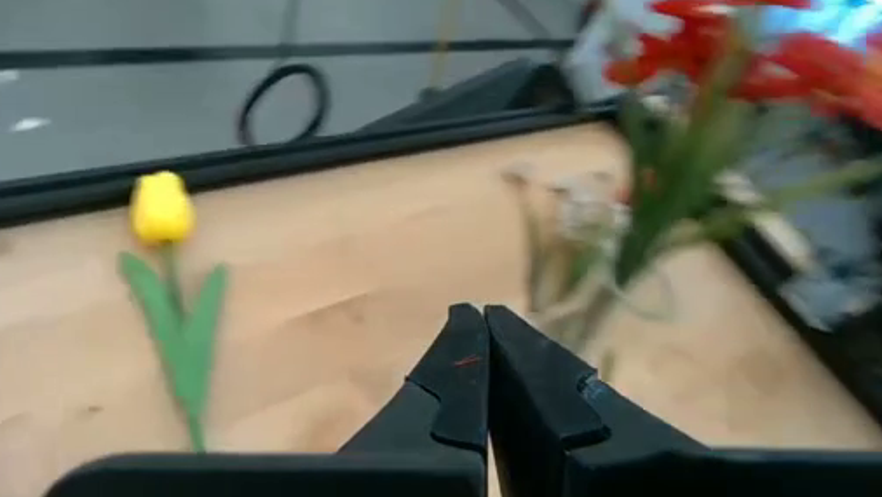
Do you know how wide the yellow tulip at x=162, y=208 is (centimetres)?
About 3.7 centimetres
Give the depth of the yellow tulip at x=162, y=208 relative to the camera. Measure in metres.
About 0.348 metres
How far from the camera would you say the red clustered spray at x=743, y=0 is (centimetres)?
About 22.0 centimetres
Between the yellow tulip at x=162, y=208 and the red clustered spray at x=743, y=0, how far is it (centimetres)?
About 32.3 centimetres
